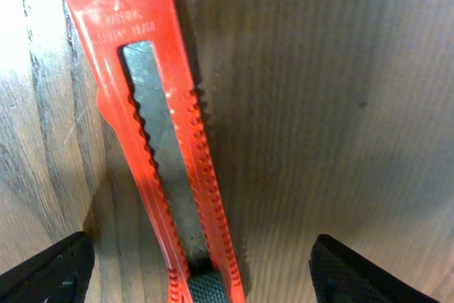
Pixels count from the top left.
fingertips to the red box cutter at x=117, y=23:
7.4 cm.
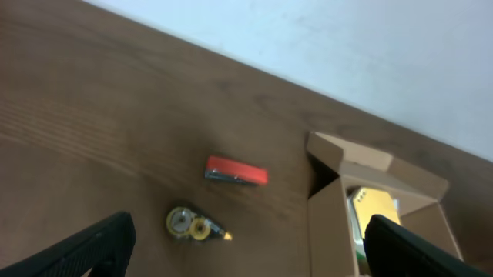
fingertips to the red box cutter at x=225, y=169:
29.3 cm.
